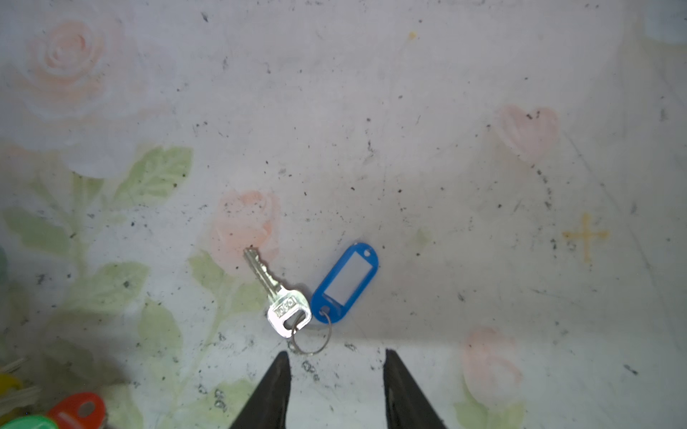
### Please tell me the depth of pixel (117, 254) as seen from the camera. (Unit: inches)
5.7 in

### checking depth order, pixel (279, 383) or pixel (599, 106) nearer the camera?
pixel (279, 383)

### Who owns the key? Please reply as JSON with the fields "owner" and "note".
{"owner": null, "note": "The photo doesn't show who the key belongs to, so I can't tell."}

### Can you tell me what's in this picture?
A silver key and a blue tag joined by a ring lie on a worn, pale surface with a faded floral pattern, with two dark gripper fingers at the bottom edge and some colorful objects in the lower left corner.

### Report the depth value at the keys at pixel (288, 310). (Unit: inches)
5.6 in

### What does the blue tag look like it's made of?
The blue tag seems to be made of plastic.

